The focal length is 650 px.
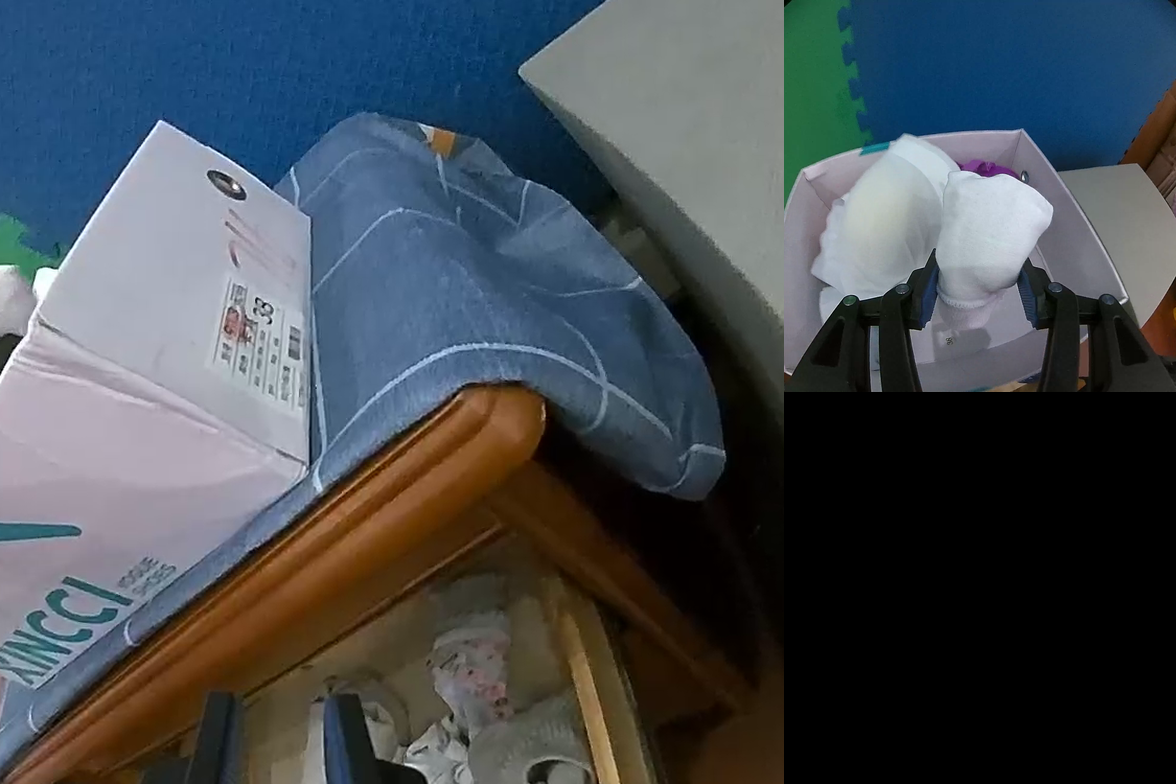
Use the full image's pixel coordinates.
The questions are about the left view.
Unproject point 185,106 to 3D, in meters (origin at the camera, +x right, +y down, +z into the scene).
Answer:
(-0.165, -0.259, 0.506)

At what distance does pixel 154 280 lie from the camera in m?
0.244

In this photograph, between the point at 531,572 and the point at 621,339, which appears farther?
the point at 531,572

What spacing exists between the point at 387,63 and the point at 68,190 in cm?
31.5

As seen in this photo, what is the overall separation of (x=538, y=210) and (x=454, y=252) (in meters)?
0.183

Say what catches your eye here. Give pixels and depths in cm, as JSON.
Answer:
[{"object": "open wooden drawer", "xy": [602, 685], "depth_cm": 27.7}, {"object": "wooden nightstand", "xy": [393, 496], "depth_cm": 21.5}, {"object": "box", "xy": [131, 403], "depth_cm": 20.8}, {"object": "blue cloth", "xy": [497, 308], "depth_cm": 23.6}]

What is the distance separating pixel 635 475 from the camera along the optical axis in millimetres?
270

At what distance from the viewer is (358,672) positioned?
0.466m

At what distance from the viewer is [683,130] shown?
24.0cm

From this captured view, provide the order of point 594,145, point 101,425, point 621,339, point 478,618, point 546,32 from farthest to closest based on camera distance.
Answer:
point 546,32
point 478,618
point 594,145
point 621,339
point 101,425

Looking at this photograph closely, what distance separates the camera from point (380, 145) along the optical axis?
17.25 inches

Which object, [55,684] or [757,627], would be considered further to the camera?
[757,627]

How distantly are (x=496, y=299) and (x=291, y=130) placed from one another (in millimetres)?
375

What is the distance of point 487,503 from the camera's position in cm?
25.7

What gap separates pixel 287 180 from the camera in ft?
1.675

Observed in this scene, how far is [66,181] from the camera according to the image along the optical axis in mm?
535

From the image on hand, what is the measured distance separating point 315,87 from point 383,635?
45.7cm

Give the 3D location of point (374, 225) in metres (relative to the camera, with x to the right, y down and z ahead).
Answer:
(-0.007, -0.086, 0.323)
